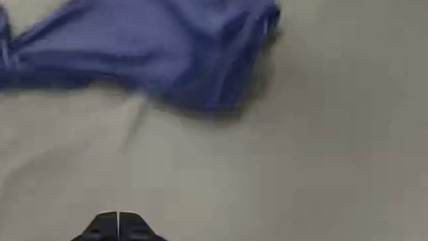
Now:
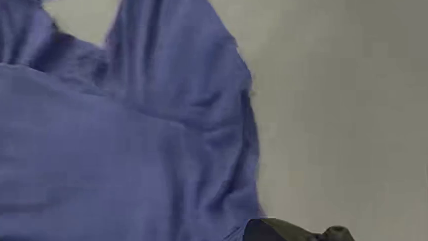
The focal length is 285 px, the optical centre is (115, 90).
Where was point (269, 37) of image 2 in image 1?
[319, 12]
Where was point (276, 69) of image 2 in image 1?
[329, 42]
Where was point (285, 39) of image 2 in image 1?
[335, 14]
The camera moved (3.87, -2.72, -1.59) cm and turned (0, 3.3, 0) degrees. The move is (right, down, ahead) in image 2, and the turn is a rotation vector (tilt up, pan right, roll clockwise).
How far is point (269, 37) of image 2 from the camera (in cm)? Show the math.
Same point in image 1: (319, 12)
Lens distortion: too large to triangulate
Estimated depth ≈ 27.7 cm
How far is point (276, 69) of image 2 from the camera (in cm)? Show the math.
Same point in image 1: (329, 42)
Lens distortion: too large to triangulate
Estimated depth ≈ 26.1 cm
